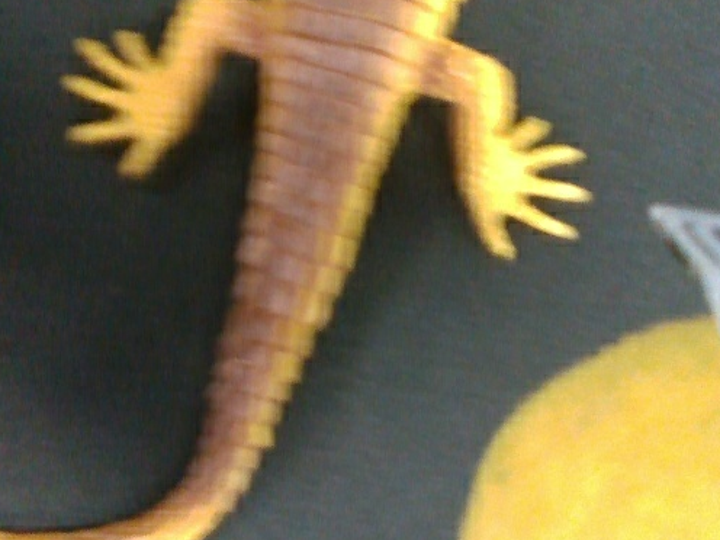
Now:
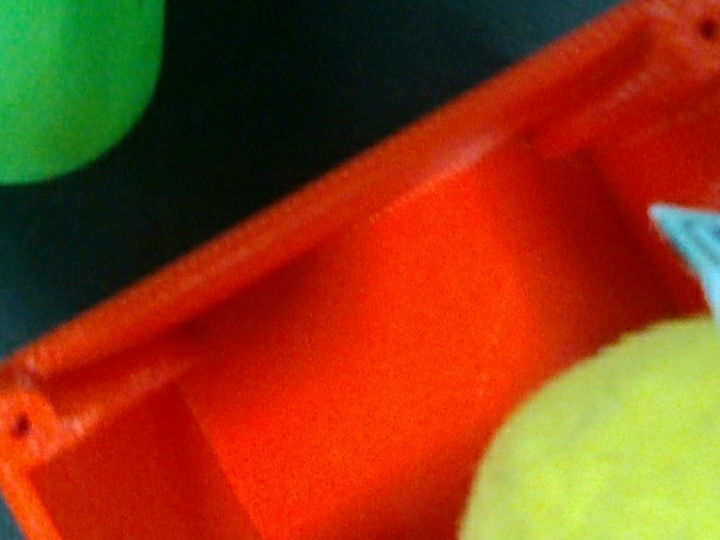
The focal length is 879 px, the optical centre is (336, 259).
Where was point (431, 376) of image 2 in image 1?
out of view
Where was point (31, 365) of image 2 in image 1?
out of view
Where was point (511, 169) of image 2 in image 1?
out of view
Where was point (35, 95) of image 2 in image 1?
out of view
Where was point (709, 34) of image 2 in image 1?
out of view
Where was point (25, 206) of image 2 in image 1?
out of view
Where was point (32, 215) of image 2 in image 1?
out of view
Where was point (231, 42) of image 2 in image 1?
out of view
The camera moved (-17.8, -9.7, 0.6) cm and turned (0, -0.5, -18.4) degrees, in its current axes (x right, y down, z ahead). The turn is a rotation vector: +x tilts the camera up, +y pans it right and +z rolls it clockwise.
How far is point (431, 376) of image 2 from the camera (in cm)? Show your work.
In image 1: out of view, so can't triangulate
Estimated depth ~ 17.9 cm
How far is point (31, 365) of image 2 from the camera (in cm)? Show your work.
In image 1: out of view, so can't triangulate
Estimated depth ~ 10.1 cm
